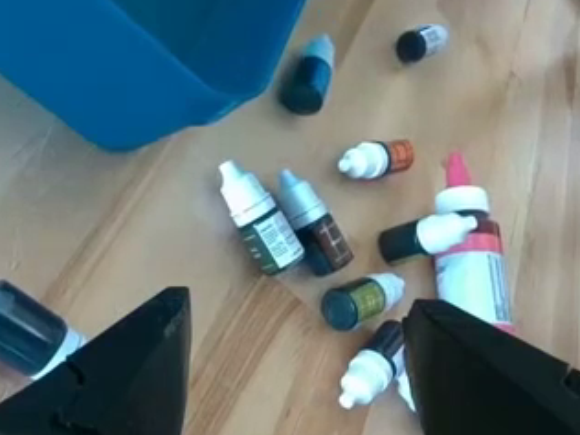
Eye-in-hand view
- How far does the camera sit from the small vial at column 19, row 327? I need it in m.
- about 0.165 meters
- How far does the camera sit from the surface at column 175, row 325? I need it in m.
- about 0.087 meters
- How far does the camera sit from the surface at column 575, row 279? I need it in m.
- about 0.450 meters
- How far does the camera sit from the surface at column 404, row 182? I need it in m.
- about 0.343 meters
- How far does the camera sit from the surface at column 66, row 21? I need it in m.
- about 0.162 meters
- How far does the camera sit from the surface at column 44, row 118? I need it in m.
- about 0.207 meters
